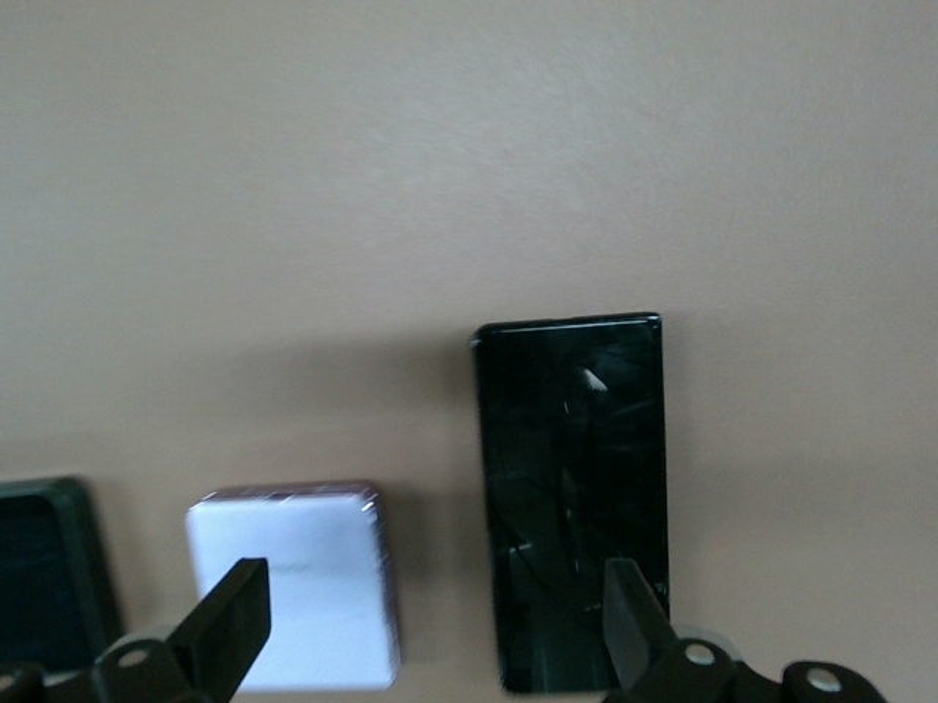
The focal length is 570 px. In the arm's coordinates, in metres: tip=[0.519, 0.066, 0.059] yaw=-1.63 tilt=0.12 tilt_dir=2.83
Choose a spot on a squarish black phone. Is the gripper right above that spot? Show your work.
Squarish black phone: pixel (46, 571)
Going straight down, the gripper lands at: (452, 479)
Error right in the picture ≈ -0.163 m
Error up in the picture ≈ -0.032 m
Picture right, in the arm's axes = (cos(yaw), sin(yaw)) = (cos(-1.63), sin(-1.63)) = (-0.059, -0.998)
Picture up, in the arm's axes = (-sin(yaw), cos(yaw)) = (0.998, -0.059)
Move = error right × picture right + error up × picture up = -0.163 × (-0.059, -0.998) + (-0.032) × (0.998, -0.059) = (-0.022, 0.165) m
New position = tip + move = (0.519, 0.066) + (-0.022, 0.165) = (0.497, 0.231) m
Length of the move = √((-0.022)² + 0.165²) = 0.166 m
Lined up (within 0.02 m)? 0.166 ≥ 0.02, so no
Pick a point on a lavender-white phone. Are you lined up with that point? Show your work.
Lavender-white phone: pixel (293, 586)
Going straight down, the gripper lands at: (452, 479)
Error right in the picture ≈ -0.063 m
Error up in the picture ≈ -0.039 m
Picture right, in the arm's axes = (cos(yaw), sin(yaw)) = (cos(-1.63), sin(-1.63)) = (-0.059, -0.998)
Picture up, in the arm's axes = (-sin(yaw), cos(yaw)) = (0.998, -0.059)
Move = error right × picture right + error up × picture up = -0.063 × (-0.059, -0.998) + (-0.039) × (0.998, -0.059) = (-0.035, 0.065) m
New position = tip + move = (0.519, 0.066) + (-0.035, 0.065) = (0.484, 0.131) m
Length of the move = √((-0.035)² + 0.065²) = 0.074 m
Lined up (within 0.02 m)? 0.074 ≥ 0.02, so no
